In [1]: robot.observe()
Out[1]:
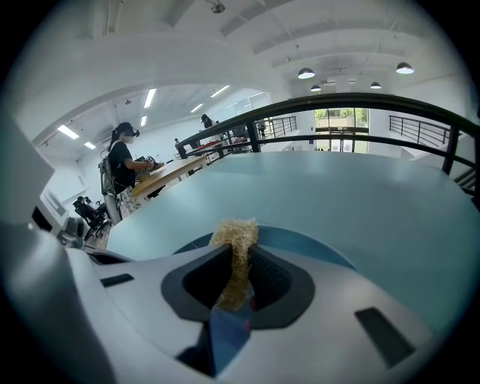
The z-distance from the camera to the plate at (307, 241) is 11 cm.
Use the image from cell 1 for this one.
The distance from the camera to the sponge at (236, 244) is 10 cm.
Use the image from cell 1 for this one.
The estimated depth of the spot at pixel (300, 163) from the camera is 36 cm.
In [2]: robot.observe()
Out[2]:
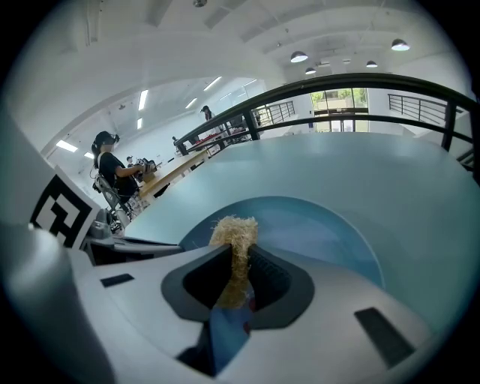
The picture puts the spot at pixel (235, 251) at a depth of 10 cm.
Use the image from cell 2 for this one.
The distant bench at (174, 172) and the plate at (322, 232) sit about 113 cm from each other.
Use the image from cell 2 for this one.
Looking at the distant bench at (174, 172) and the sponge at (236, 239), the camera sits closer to the sponge.
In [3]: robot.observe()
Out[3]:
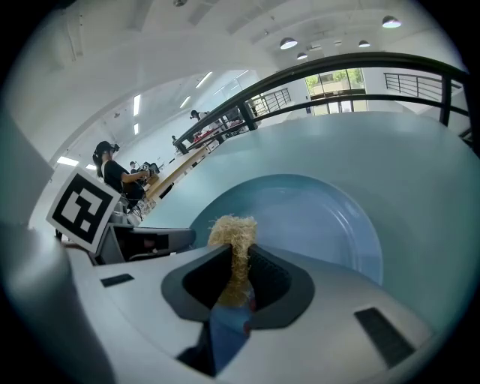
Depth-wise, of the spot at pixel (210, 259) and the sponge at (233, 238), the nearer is the spot at pixel (210, 259).
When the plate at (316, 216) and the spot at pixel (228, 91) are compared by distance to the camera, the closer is the plate at (316, 216).
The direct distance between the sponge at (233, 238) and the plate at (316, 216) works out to 11 cm.
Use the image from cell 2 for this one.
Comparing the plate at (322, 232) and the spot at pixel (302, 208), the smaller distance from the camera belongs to the plate at (322, 232).
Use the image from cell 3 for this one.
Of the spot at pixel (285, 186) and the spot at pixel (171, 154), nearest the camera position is the spot at pixel (285, 186).
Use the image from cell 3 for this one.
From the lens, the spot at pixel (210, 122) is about 110 cm away.
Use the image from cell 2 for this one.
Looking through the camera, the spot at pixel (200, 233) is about 17 cm away.
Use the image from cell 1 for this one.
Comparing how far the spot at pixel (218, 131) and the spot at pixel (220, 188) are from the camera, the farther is the spot at pixel (218, 131).
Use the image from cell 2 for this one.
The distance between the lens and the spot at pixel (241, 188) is 29 cm.
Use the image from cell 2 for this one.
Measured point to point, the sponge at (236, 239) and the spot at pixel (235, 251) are 1 cm apart.
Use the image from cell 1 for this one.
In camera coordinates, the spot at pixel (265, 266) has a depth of 8 cm.
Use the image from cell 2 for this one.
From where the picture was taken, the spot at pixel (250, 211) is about 18 cm away.
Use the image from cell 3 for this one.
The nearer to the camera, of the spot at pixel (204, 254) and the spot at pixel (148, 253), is the spot at pixel (204, 254).
